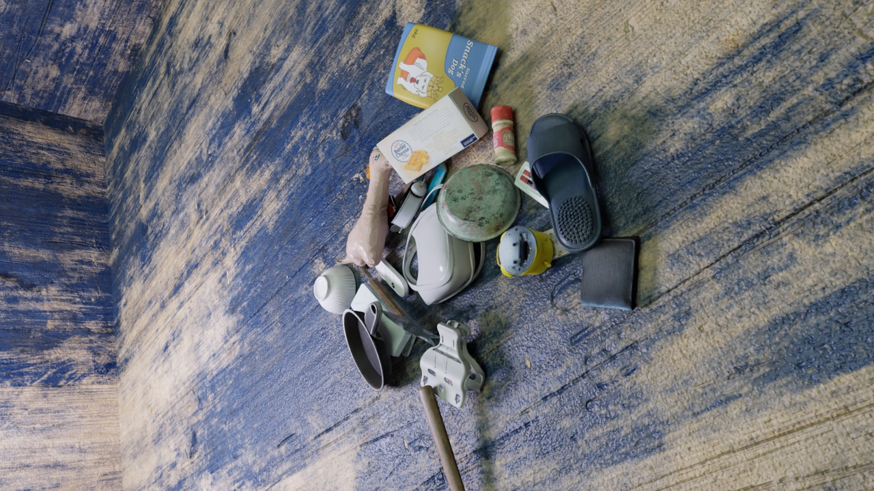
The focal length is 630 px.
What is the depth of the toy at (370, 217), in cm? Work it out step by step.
Endpoints: (382, 154), (358, 266)
Real size ≈ 25.2 cm
Size in the image = sqrt((382 - 358)^2 + (266 - 154)^2) = 115 px
Depth = focal length * real size / size in the image = 630 * 25.2 / 115 = 138.1 cm
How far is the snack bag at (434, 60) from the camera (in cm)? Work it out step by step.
Endpoints: (394, 57), (485, 85)
Real size ≈ 19.3 cm
Size in the image = sqrt((485 - 394)^2 + (85 - 57)^2) = 95 px
Depth = focal length * real size / size in the image = 630 * 19.3 / 95 = 128.0 cm
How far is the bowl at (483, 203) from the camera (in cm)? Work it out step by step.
Endpoints: (436, 203), (520, 203)
Real size ≈ 15.2 cm
Size in the image = 520 - 436 = 84 px
Depth = focal length * real size / size in the image = 630 * 15.2 / 84 = 114.0 cm
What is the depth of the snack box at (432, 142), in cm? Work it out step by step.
Endpoints: (391, 166), (475, 108)
Real size ≈ 20.3 cm
Size in the image = sqrt((475 - 391)^2 + (166 - 108)^2) = 102 px
Depth = focal length * real size / size in the image = 630 * 20.3 / 102 = 125.4 cm
